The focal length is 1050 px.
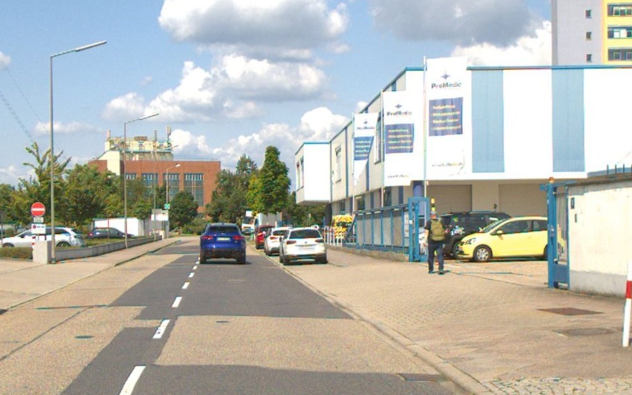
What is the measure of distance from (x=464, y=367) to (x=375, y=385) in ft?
5.52

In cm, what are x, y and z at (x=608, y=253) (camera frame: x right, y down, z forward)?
(519, 96, 1919)

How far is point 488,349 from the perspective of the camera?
13658mm

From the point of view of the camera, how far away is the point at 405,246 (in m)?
39.6

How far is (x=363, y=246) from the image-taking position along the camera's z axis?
163ft

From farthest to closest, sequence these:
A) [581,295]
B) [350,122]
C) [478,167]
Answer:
[478,167] > [350,122] > [581,295]

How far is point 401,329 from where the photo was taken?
670 inches

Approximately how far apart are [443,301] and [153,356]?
9.39 m

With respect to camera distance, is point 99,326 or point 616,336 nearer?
point 616,336

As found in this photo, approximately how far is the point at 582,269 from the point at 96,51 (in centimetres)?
2893

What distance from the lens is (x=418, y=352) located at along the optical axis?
1422 cm

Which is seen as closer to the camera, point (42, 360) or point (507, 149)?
point (42, 360)

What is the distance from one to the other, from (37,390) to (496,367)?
5.19m

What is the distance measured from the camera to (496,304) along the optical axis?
19.2 m

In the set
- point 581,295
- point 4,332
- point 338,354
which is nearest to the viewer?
point 338,354

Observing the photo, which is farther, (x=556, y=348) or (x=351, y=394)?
(x=556, y=348)

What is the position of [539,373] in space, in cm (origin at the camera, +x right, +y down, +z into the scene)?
(242, 182, 1160)

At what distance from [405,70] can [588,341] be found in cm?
5327

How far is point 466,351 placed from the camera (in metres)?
13.5

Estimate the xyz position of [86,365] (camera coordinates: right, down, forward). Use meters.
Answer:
(-2.74, 1.91, 12.35)

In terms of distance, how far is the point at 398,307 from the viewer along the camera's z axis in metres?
20.7

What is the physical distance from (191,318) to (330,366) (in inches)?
261

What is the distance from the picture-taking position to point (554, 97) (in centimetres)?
6669
